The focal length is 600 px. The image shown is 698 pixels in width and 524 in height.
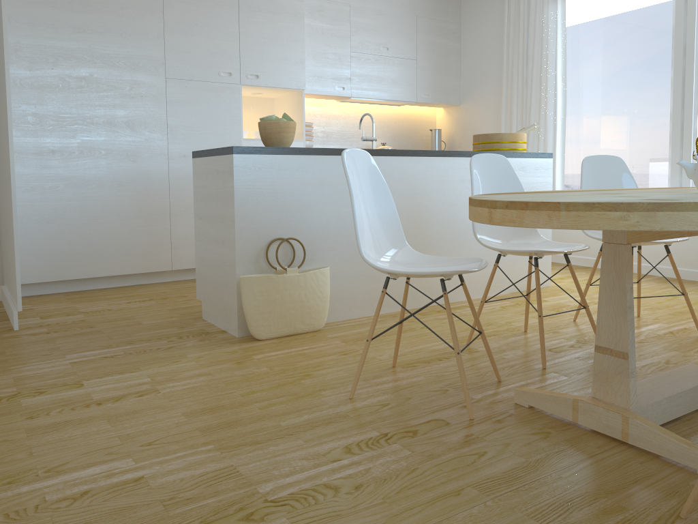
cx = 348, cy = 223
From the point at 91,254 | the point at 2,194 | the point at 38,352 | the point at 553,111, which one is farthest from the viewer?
the point at 553,111

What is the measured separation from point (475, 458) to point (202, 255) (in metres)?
2.12

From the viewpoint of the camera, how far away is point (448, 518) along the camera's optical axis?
140cm

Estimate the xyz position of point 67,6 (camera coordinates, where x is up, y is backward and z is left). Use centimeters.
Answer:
(149, -413, 192)

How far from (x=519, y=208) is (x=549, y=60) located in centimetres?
432

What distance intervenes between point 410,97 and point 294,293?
11.7 ft

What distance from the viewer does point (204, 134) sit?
185 inches

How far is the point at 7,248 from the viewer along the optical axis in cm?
360

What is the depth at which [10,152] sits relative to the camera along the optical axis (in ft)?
10.4

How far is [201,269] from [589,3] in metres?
4.04

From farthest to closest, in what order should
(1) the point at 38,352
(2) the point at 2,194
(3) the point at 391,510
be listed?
(2) the point at 2,194
(1) the point at 38,352
(3) the point at 391,510

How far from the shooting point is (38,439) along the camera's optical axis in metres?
1.85

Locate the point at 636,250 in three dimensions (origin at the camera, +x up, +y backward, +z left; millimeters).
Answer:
(-211, -4860, -2314)

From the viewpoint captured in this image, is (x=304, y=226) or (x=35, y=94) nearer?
(x=304, y=226)

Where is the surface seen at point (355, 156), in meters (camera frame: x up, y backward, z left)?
(0.25, -2.29, -0.02)

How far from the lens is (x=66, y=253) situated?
4212 millimetres

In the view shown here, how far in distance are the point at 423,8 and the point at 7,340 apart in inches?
189

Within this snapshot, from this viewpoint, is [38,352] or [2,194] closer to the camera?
[38,352]

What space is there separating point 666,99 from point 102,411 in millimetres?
4518

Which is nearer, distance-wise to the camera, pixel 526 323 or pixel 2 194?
pixel 526 323

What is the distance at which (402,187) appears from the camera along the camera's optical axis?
3.53 m

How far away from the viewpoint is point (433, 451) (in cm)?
174

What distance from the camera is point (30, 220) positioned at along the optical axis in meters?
4.08
